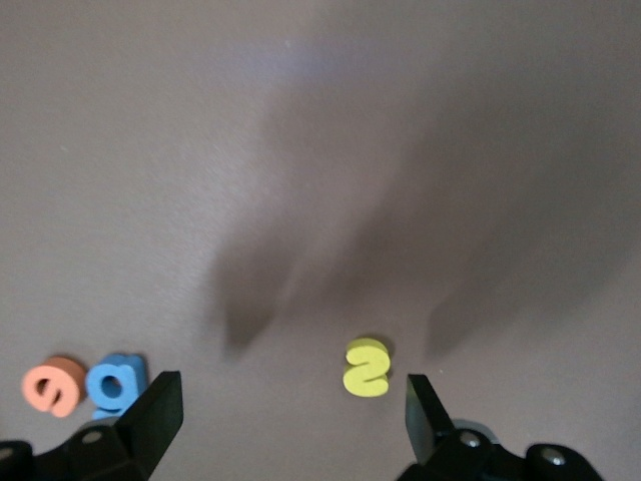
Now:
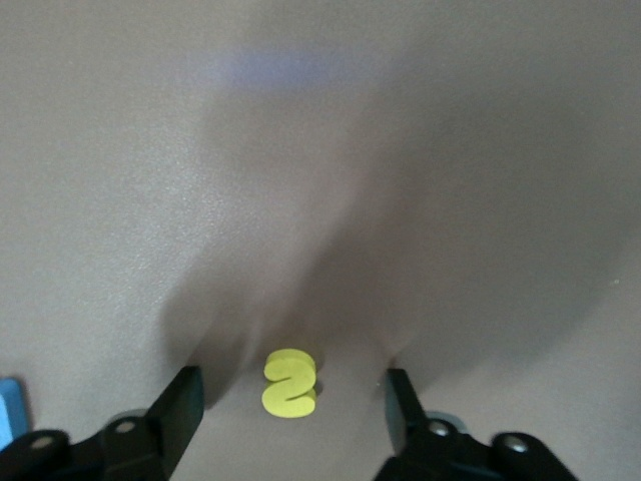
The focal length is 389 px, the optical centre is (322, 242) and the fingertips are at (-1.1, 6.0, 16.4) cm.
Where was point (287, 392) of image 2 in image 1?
[365, 375]
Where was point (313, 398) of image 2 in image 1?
[387, 380]
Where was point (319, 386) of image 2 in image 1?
[391, 369]
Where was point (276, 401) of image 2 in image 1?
[356, 382]
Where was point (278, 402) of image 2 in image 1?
[357, 383]
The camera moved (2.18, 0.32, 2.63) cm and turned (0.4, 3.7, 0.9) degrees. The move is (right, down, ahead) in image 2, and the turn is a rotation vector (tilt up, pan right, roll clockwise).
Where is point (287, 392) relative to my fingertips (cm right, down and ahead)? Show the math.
In image 1: (365, 375)
Lens distortion: small
With the camera's turn undone = (365, 375) rotated by (-0.4, -3.7, -0.9) degrees = (342, 377)
Disparity in x = 342 - 287 = 55 px
Pixels from centre = 342 - 322 = 20 px
Depth = (focal length * move right - pixels from centre * move ahead) / disparity = (389 * 2.18 - 20 * 2.63) / 55 = (848.02 - 52.6) / 55 = 795.42 / 55 = 14.5 cm
Right of the camera = (x - centre x) * depth / focal length = (287 - 322) * 14.5 / 389 = -1.3 cm
Down from the camera = (y - centre y) * depth / focal length = (392 - 242) * 14.5 / 389 = 5.6 cm
Offset = (right, down, depth) - fingertips = (-1.3, 5.6, 14.5) - (-1.1, 6.0, 16.4) = (-0.2, -0.4, -1.9) cm
Would closing now pinch that exact spot? yes
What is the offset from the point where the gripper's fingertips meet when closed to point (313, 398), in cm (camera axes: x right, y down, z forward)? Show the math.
In image 1: (387, 380)
Lens distortion: small
With the camera's turn undone = (387, 380) rotated by (-0.4, -3.7, -0.9) degrees = (364, 381)
Disparity in x = 364 - 313 = 51 px
Pixels from centre = 364 - 322 = 42 px
Depth = (focal length * move right - pixels from centre * move ahead) / disparity = (389 * 2.18 - 42 * 2.63) / 51 = (848.02 - 110.46) / 51 = 737.56 / 51 = 14.5 cm
Right of the camera = (x - centre x) * depth / focal length = (313 - 322) * 14.5 / 389 = -0.3 cm
Down from the camera = (y - centre y) * depth / focal length = (398 - 242) * 14.5 / 389 = 5.8 cm
Offset = (right, down, depth) - fingertips = (-0.3, 5.8, 14.5) - (-1.1, 6.0, 16.4) = (0.8, -0.2, -1.9) cm
Would closing now pinch that exact spot? yes
